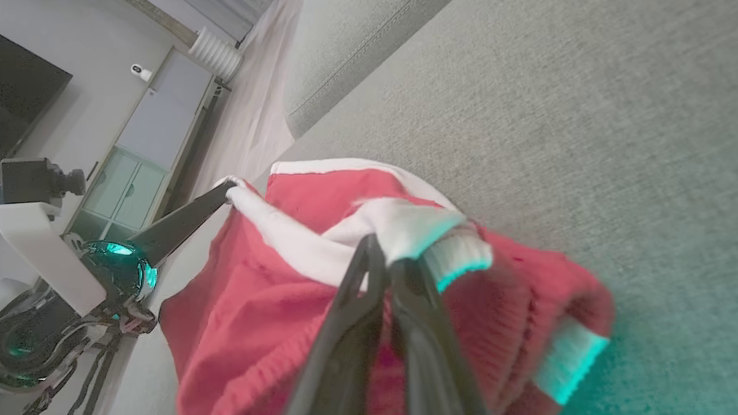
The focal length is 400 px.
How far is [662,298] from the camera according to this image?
0.313ft

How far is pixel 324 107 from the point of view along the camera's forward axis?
54.6 centimetres

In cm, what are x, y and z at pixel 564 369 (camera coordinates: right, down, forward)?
(5.0, 4.1, 9.9)

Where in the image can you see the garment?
(253,311)

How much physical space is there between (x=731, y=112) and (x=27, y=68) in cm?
326.2

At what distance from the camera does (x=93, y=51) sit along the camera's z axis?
9.384 feet

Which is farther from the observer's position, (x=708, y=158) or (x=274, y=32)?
(x=274, y=32)

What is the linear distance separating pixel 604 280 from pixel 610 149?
0.042 metres

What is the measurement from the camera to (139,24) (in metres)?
3.186

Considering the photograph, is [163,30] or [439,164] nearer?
[439,164]

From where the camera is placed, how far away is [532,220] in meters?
0.133

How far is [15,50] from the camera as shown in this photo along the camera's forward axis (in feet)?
7.894

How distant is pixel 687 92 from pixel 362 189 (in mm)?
133

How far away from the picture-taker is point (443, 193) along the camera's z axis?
17.2 cm

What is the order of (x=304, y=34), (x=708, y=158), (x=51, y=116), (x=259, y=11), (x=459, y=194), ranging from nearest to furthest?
1. (x=708, y=158)
2. (x=459, y=194)
3. (x=304, y=34)
4. (x=51, y=116)
5. (x=259, y=11)

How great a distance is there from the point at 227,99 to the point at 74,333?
3.071m

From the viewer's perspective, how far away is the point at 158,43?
328.8cm

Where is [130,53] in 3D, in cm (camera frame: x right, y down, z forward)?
(-179.6, -116.4, 307.1)
